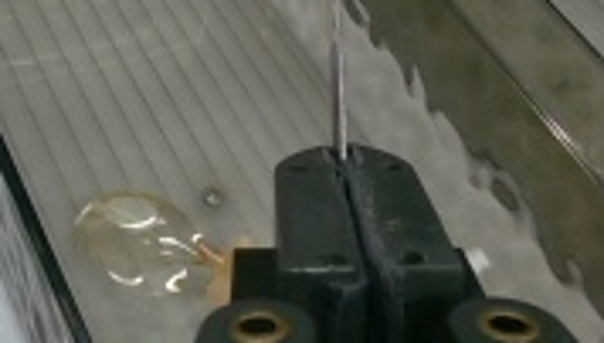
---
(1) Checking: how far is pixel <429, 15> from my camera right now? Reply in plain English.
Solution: The depth of pixel <429, 15> is 9.9 inches.
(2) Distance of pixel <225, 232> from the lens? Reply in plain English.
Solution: Relative to the camera, pixel <225, 232> sits at a depth of 10.0 inches.
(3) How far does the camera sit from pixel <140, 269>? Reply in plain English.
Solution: The camera sees pixel <140, 269> at a depth of 9.4 inches.
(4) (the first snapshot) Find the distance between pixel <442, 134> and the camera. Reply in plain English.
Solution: The camera is separated from pixel <442, 134> by 10.4 inches.
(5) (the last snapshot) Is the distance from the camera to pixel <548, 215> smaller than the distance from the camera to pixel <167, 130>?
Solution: yes
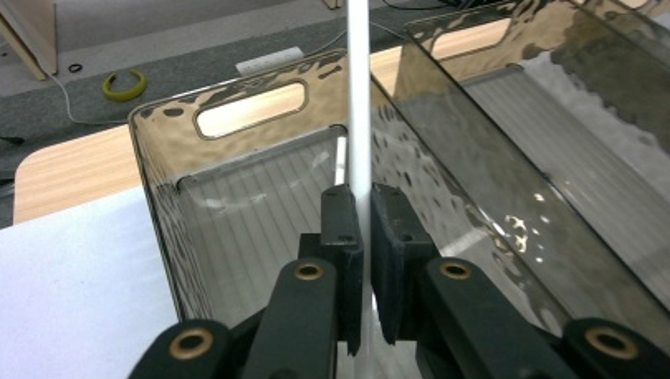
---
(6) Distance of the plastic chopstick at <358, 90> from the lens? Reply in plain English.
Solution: The scene depth at the plastic chopstick at <358, 90> is 3.7 inches.
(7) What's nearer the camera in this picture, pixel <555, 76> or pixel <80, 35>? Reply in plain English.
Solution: Comparing pixel <555, 76> and pixel <80, 35>, the smaller distance from the camera belongs to pixel <555, 76>.
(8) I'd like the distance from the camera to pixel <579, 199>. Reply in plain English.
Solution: Measured from the camera, pixel <579, 199> is 11.0 inches away.
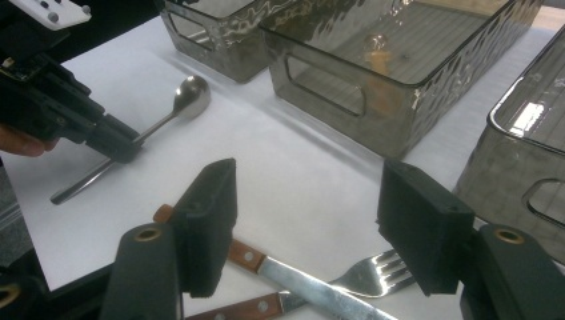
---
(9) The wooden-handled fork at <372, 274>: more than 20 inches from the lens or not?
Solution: no
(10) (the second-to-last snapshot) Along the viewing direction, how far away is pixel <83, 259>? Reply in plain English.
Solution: Pixel <83, 259> is at a depth of 9.5 inches.
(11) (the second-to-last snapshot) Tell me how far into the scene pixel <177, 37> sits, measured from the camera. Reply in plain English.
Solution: The range from the camera to pixel <177, 37> is 60.5 inches.
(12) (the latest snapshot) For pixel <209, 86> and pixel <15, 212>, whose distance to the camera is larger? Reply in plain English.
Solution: Of pixel <209, 86> and pixel <15, 212>, the more remote from the camera is pixel <15, 212>.
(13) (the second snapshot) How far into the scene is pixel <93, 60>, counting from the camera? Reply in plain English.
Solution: In camera coordinates, pixel <93, 60> has a depth of 56.7 inches.
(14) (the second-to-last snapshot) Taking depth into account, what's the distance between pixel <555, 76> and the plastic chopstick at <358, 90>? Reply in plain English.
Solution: Measured in 3D, the distance from pixel <555, 76> to the plastic chopstick at <358, 90> is 12.7 inches.
